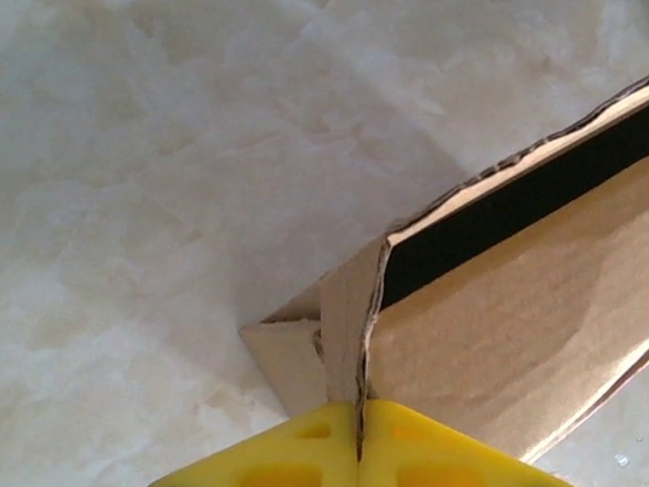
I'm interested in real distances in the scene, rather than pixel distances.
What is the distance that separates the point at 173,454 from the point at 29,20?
0.217 m

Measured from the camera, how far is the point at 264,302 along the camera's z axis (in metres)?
0.271

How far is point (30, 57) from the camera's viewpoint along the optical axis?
0.273 metres

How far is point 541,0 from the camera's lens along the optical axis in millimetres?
347

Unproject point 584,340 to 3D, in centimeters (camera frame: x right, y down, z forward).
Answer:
(6.1, 2.3, 12.9)

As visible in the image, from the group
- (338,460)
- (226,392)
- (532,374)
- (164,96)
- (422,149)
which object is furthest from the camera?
(422,149)

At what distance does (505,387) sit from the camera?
123 mm

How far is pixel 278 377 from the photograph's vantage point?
0.235 m

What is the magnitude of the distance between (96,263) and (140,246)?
20mm

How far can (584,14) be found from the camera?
1.155 feet

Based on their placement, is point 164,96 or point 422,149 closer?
point 164,96

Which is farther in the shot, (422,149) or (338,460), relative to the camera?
(422,149)

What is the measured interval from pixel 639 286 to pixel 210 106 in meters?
0.219

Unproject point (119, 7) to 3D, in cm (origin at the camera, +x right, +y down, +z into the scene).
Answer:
(-10.5, -12.0, 28.7)

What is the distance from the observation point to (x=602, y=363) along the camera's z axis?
13.0cm

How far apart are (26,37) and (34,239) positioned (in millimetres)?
100

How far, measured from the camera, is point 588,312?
130 millimetres

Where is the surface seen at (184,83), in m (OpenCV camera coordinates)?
(-0.071, -0.081, 0.286)

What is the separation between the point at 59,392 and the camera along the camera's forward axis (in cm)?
24.6

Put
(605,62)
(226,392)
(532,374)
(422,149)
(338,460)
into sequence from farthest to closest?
1. (605,62)
2. (422,149)
3. (226,392)
4. (532,374)
5. (338,460)

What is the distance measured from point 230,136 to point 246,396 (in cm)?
12.7

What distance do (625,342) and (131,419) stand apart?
0.202m

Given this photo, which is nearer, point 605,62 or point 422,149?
point 422,149
